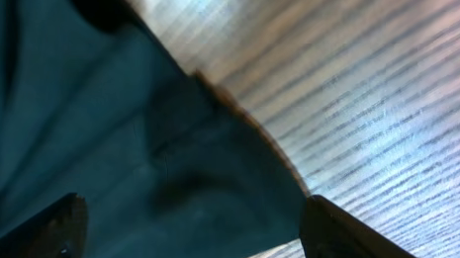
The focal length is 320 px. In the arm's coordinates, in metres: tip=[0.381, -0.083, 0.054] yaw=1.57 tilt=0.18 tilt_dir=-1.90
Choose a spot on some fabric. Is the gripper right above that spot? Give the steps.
Fabric: pixel (43, 106)
Where the gripper would land: (214, 123)
Gap right in the image ~ -0.088 m
Gap up in the image ~ 0.002 m
Image right, in the arm's axes = (cos(yaw), sin(yaw)) = (cos(1.57), sin(1.57)) = (0.001, 1.000)
Image up, in the arm's axes = (-sin(yaw), cos(yaw)) = (-1.000, 0.001)
Move = gap right * image right + gap up * image up = -0.088 * (0.001, 1.000) + 0.002 * (-1.000, 0.001) = (-0.002, -0.088) m
New position = tip + move = (0.381, -0.083) + (-0.002, -0.088) = (0.379, -0.171) m
Length of the move = sqrt((-0.002)**2 + (-0.088)**2) = 0.088 m
Lined up (within 0.02 m)? 0.088 >= 0.02, so no
